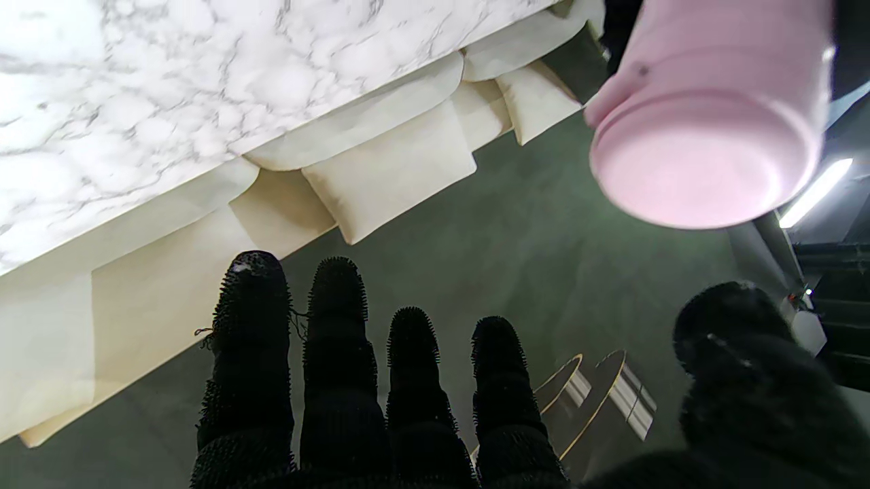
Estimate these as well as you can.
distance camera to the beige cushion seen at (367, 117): 639 mm
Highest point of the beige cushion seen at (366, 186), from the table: 146 mm
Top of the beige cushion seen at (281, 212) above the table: 106 mm
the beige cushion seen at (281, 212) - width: 120 mm
